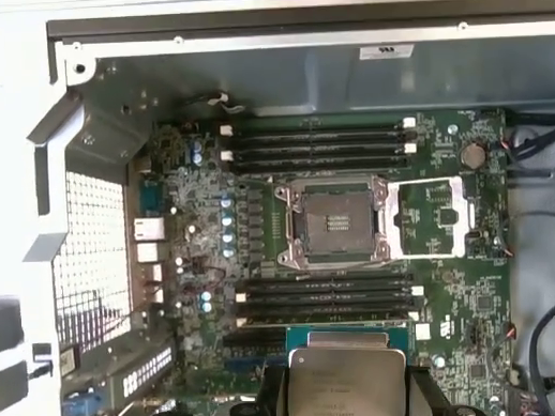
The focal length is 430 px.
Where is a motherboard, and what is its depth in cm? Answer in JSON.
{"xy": [349, 219], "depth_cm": 35.5}
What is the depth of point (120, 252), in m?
0.31
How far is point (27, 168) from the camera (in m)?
0.22
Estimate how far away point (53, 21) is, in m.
0.21
